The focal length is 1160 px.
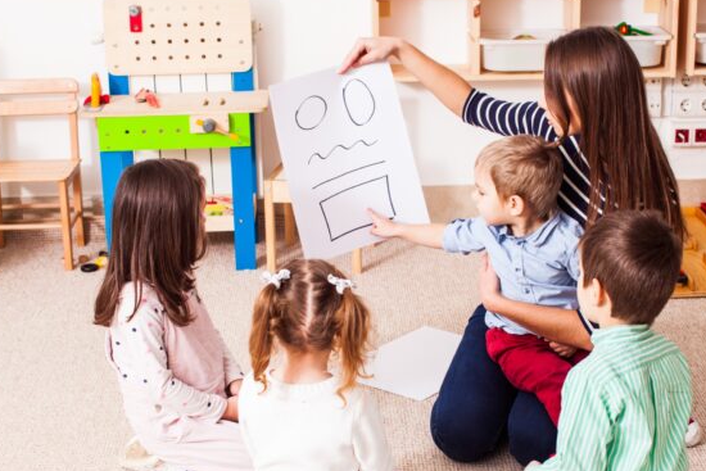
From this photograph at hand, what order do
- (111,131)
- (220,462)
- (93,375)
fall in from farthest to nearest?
(111,131), (93,375), (220,462)

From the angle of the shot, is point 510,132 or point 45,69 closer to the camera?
point 510,132

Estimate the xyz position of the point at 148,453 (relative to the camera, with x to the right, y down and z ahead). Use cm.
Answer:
(-43, 46, 241)

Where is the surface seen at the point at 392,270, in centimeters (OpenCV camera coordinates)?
(12, 11, 357)

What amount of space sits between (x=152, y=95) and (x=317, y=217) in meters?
1.17

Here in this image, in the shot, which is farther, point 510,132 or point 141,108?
point 141,108

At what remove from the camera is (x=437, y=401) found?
247 centimetres

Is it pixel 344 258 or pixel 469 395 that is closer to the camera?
pixel 469 395

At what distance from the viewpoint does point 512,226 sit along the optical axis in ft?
7.55

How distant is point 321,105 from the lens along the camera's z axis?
2.63 metres

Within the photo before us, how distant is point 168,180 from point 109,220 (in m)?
1.45

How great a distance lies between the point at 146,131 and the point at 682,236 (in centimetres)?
183

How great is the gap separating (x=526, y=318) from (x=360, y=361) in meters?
0.48

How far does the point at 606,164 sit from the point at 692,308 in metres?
1.15

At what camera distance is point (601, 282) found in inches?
73.4

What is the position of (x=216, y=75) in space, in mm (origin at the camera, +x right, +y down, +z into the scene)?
(-445, -522, 3791)

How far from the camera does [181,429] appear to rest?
90.2 inches

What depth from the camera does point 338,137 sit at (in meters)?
2.65

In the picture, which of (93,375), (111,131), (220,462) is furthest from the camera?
(111,131)

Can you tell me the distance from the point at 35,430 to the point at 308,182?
2.73ft

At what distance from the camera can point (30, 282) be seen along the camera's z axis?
3.53m

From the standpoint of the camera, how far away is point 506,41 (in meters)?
3.64

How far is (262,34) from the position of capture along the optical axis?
385 cm
